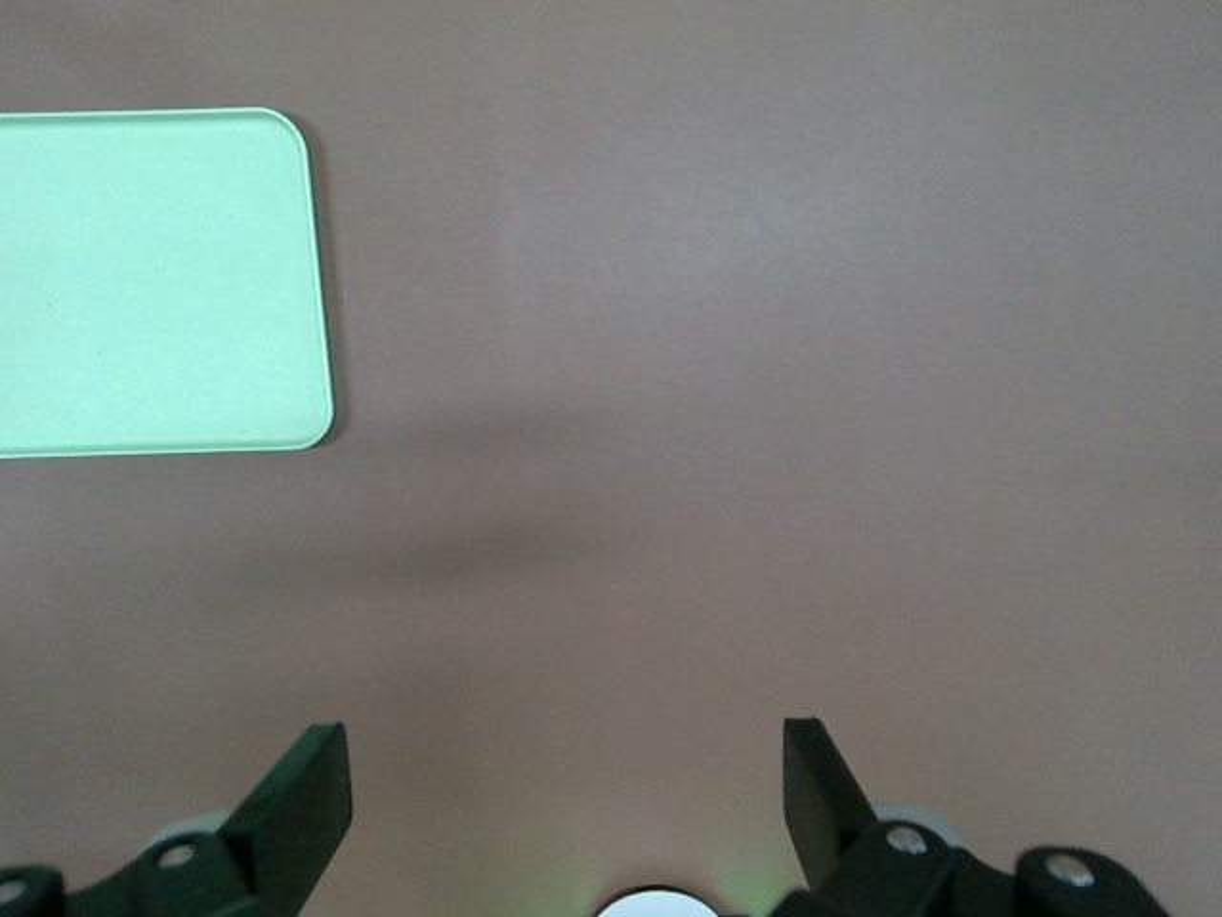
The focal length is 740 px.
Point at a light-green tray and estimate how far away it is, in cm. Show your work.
Pixel: (163, 329)
Edges: (157, 111), (166, 451)
Size in pixels = √((166 - 157)² + (451 - 111)²) = 340 px
True size ≈ 26.8 cm
Depth = focal length · true size / size in pixels = 740 · 26.8 / 340 = 58.3 cm
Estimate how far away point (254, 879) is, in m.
0.11
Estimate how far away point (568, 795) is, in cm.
69.1
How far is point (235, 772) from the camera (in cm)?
68.5
